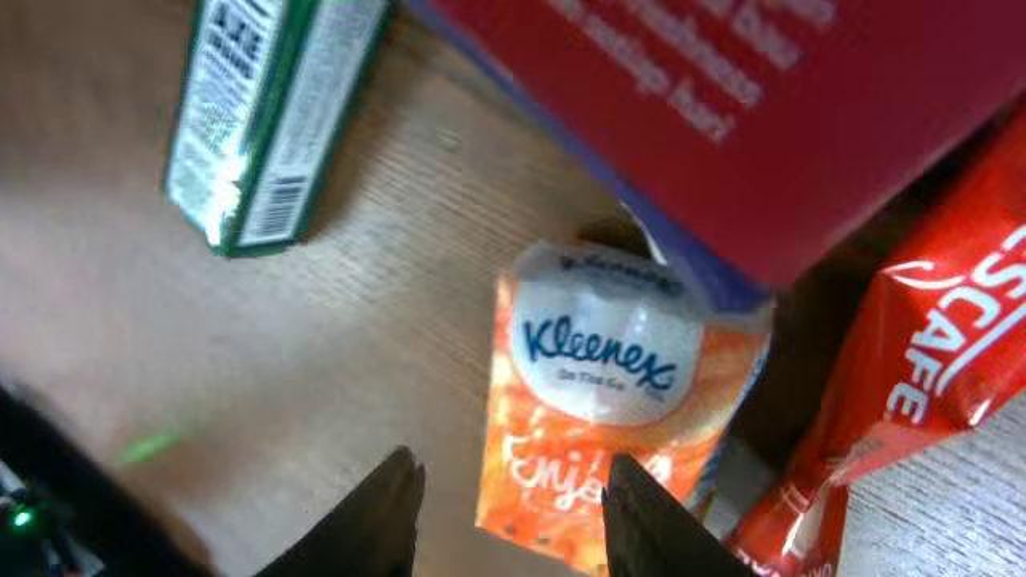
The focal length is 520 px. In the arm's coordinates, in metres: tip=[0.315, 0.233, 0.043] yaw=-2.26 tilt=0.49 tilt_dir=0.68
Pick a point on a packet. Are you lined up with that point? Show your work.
Packet: at (621, 369)
Going straight down, the gripper lands at: (548, 425)
Offset right in the picture ≈ 0.013 m
Offset up in the picture ≈ 0.016 m
Picture right, in the arm's axes = (cos(yaw), sin(yaw)) = (cos(-2.26), sin(-2.26)) = (-0.636, -0.772)
Picture up, in the arm's axes = (-sin(yaw), cos(yaw)) = (0.772, -0.636)
Move = offset right × picture right + offset up × picture up = 0.013 × (-0.636, -0.772) + 0.016 × (0.772, -0.636) = (0.004, -0.020) m
Goal = tip + move = (0.315, 0.233) + (0.004, -0.020) = (0.319, 0.213) m
Distance to move = √(0.004² + (-0.020)²) = 0.02040 m
Lined up (within 0.02 m)? 0.02040 ≥ 0.02, so no
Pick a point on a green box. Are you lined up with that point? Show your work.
Green box: at (279, 50)
Going straight down, the gripper lands at: (548, 425)
Offset right in the picture ≈ -0.075 m
Offset up in the picture ≈ 0.077 m
Picture right, in the arm's axes = (cos(yaw), sin(yaw)) = (cos(-2.26), sin(-2.26)) = (-0.636, -0.772)
Picture up, in the arm's axes = (-sin(yaw), cos(yaw)) = (0.772, -0.636)
Move = offset right × picture right + offset up × picture up = -0.075 × (-0.636, -0.772) + 0.077 × (0.772, -0.636) = (0.107, 0.009) m
Goal = tip + move = (0.315, 0.233) + (0.107, 0.009) = (0.422, 0.242) m
Distance to move = √(0.107² + 0.009²) = 0.107 m
Lined up (within 0.02 m)? 0.107 ≥ 0.02, so no
